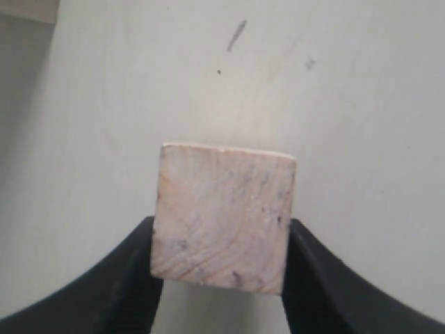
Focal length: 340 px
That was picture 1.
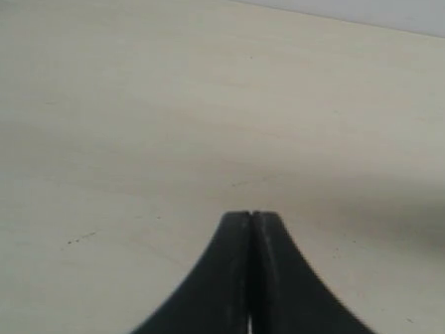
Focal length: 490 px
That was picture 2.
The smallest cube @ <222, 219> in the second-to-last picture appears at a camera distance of 92 mm.
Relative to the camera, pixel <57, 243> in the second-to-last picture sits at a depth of 165 mm.
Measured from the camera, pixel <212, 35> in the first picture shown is 143 mm away.
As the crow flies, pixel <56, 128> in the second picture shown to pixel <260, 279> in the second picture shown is 353 mm.
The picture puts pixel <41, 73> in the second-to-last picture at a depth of 153 mm.
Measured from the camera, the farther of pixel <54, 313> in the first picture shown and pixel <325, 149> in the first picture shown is pixel <325, 149> in the first picture shown.
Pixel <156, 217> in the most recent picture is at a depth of 352 mm.
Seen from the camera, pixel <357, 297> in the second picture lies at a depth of 319 mm.
